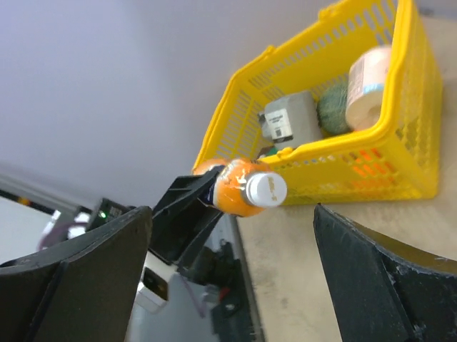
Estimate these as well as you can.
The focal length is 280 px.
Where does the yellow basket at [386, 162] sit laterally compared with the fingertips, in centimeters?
right 20 centimeters
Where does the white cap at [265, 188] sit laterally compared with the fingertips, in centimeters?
right 3 centimeters
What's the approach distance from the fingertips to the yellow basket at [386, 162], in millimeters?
169 millimeters
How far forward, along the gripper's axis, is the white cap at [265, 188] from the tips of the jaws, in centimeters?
9 centimeters
